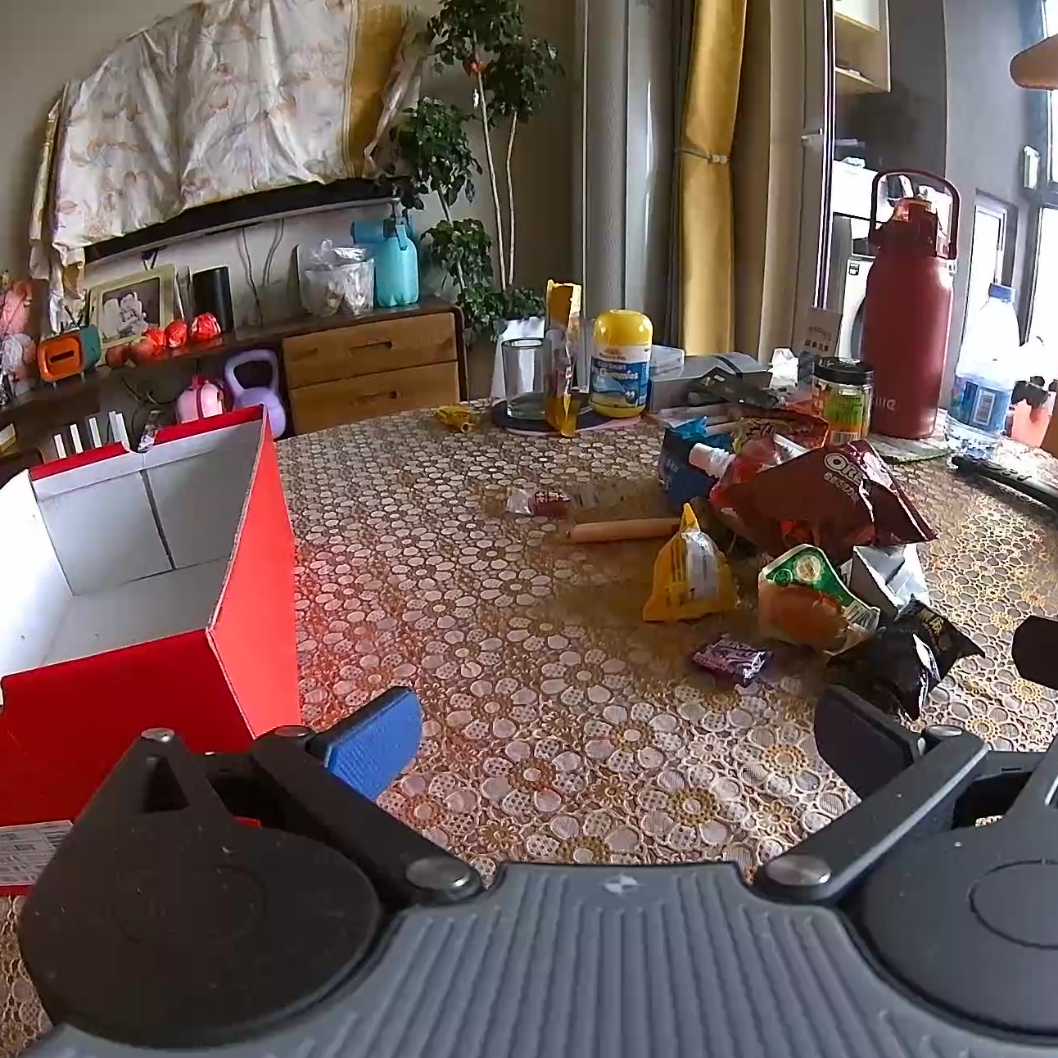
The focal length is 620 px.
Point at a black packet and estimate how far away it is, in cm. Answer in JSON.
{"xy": [905, 656], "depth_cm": 26.5}
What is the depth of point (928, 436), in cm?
61.6
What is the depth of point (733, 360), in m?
0.69
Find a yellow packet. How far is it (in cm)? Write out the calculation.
Location: (689, 574)
Endpoints: (678, 526), (692, 619)
Apparent size = √((692 - 678)² + (619 - 526)²) = 94 px
Real size ≈ 5.1 cm
Distance from the camera = focal length × real size / apparent size = 620 × 5.1 / 94 = 33.6 cm
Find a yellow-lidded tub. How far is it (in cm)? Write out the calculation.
Location: (622, 365)
Endpoints: (618, 418), (623, 309)
Apparent size = √((623 - 618)² + (418 - 309)²) = 109 px
Real size ≈ 11.3 cm
Distance from the camera = focal length × real size / apparent size = 620 × 11.3 / 109 = 64.3 cm
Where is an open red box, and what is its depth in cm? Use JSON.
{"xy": [135, 590], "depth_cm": 33.4}
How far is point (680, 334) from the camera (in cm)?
168.8
